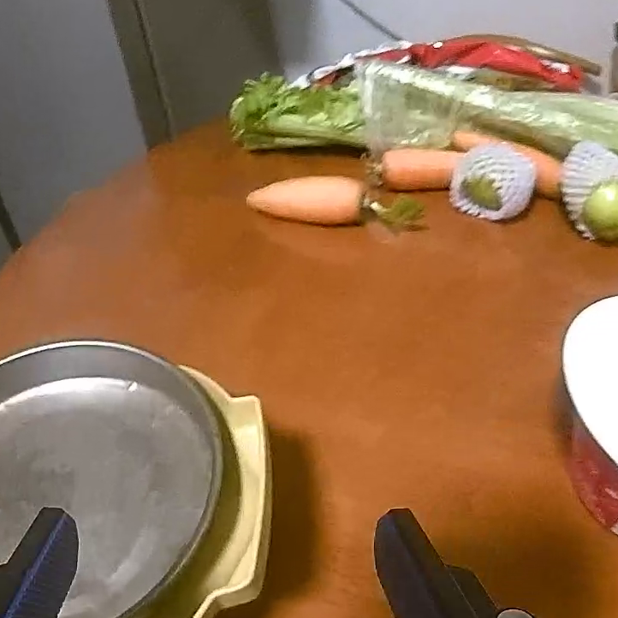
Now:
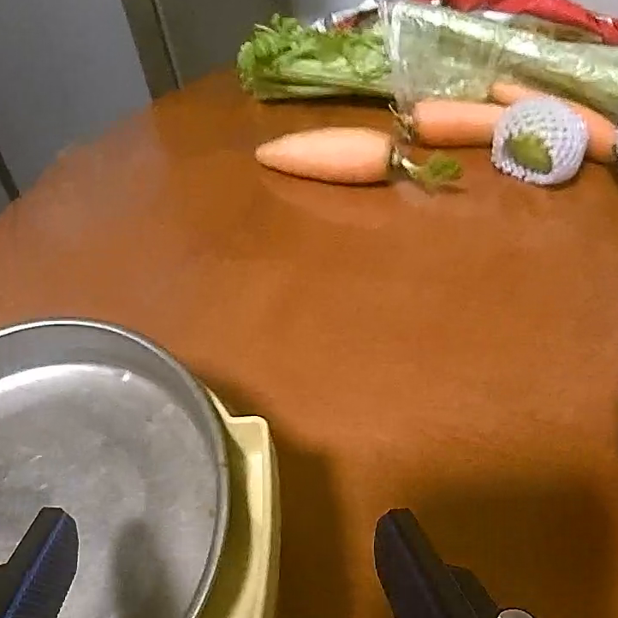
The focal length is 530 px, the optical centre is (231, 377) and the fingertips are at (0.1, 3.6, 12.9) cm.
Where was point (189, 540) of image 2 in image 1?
[187, 500]
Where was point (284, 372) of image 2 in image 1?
[269, 378]
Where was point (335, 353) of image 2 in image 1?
[312, 362]
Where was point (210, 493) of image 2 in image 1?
[205, 464]
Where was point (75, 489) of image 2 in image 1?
[94, 468]
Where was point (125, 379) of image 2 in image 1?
[132, 388]
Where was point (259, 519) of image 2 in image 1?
[253, 465]
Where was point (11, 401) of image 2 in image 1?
[35, 407]
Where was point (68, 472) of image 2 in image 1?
[86, 457]
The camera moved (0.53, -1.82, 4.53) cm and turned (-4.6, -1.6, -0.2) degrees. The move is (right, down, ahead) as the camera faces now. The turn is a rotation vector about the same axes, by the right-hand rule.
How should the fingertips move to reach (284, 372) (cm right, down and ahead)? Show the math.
Match in image 1: (269, 378)
Lens distortion: small
Without the rotation = (269, 378) rotated by (4.6, 1.6, 0.2) degrees = (284, 335)
Disparity in y = 335 − 372 = -37 px
Pixels from centre = 335 − 377 = -42 px
Depth = (focal length × move down − pixels from centre × move ahead) / disparity = (530 × (-1.82) − (-42) × 4.53) / (-37) = (-964.6 − (-190.26)) / (-37) = -774.34 / (-37) = 20.9 cm
Right of the camera = (x − centre x) × depth / focal length = (284 − 231) × 20.9 / 530 = 2.1 cm
Down from the camera = (y − centre y) × depth / focal length = (372 − 377) × 20.9 / 530 = -0.2 cm
From the fingertips = (right, down, depth) − fingertips = (2.1, -0.2, 20.9) − (0.1, 3.6, 12.9) = (2.0, -3.8, 8.0) cm
Between the fingers? no
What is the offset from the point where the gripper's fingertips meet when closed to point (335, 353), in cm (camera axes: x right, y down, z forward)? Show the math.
Match in image 1: (312, 362)
Lens distortion: small
Without the rotation = (312, 362) rotated by (4.6, 1.6, 0.2) degrees = (328, 319)
Disparity in y = 319 − 353 = -34 px
Pixels from centre = 319 − 377 = -58 px
Depth = (focal length × move down − pixels from centre × move ahead) / disparity = (530 × (-1.82) − (-58) × 4.53) / (-34) = (-964.6 − (-262.74)) / (-34) = -701.86 / (-34) = 20.6 cm
Right of the camera = (x − centre x) × depth / focal length = (335 − 231) × 20.6 / 530 = 4.0 cm
Down from the camera = (y − centre y) × depth / focal length = (353 − 377) × 20.6 / 530 = -0.9 cm
From the fingertips = (right, down, depth) − fingertips = (4.0, -0.9, 20.6) − (0.1, 3.6, 12.9) = (3.9, -4.5, 7.7) cm
Between the fingers? no
